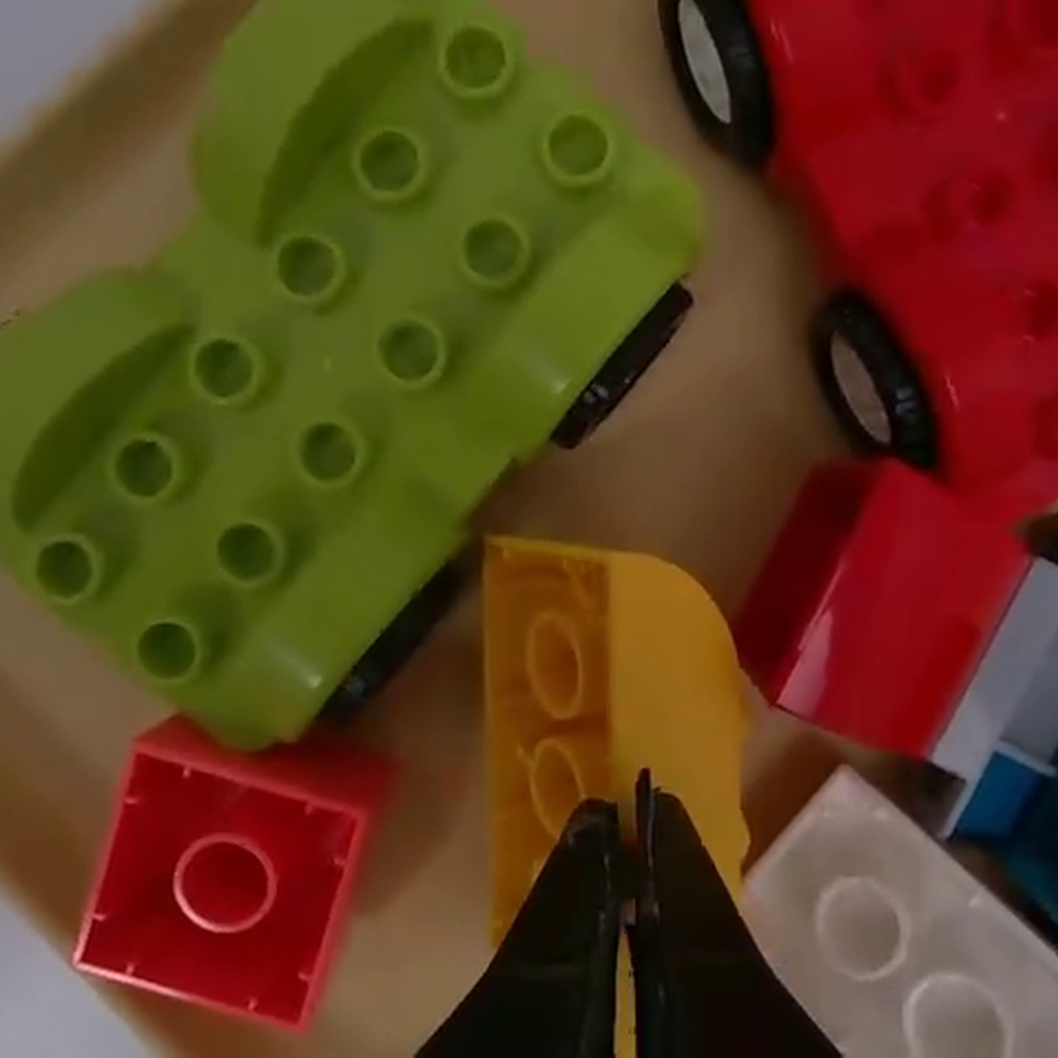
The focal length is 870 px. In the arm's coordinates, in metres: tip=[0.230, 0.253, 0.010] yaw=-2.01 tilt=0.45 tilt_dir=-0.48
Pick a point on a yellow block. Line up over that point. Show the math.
Yellow block: pixel (667, 671)
Where the gripper would land: (615, 798)
Gap right in the image: about 0.005 m
Gap up in the image: about 0.019 m
Image right, in the arm's axes = (cos(yaw), sin(yaw)) = (cos(-2.01), sin(-2.01)) = (-0.425, -0.905)
Image up, in the arm's axes = (-sin(yaw), cos(yaw)) = (0.905, -0.425)
Move = gap right * image right + gap up * image up = 0.005 * (-0.425, -0.905) + 0.019 * (0.905, -0.425) = (0.015, -0.013) m
New position = tip + move = (0.230, 0.253) + (0.015, -0.013) = (0.245, 0.240) m
Distance to move = sqrt(0.015^2 + (-0.013)^2) = 0.01985 m
Lined up to begin with (within 0.02 m)? 0.01985 < 0.02, so yes
